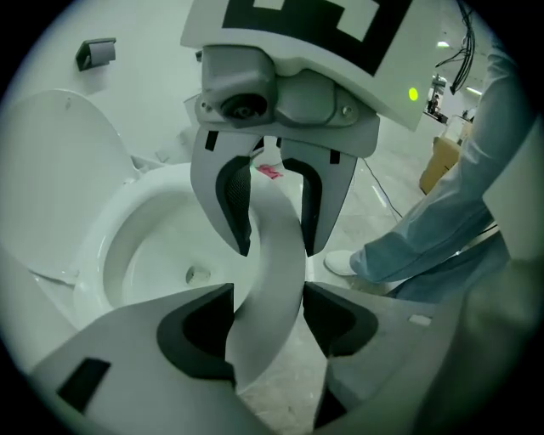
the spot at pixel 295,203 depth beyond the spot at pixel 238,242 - 0.628 m.
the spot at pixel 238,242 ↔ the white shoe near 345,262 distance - 0.467 m.
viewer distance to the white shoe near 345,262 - 0.436 m.
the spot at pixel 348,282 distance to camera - 0.434 m.
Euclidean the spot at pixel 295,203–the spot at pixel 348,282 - 0.495 m.
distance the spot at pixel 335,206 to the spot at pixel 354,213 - 0.636 m.
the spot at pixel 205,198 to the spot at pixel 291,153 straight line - 0.084 m.
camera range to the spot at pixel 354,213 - 0.607 m.
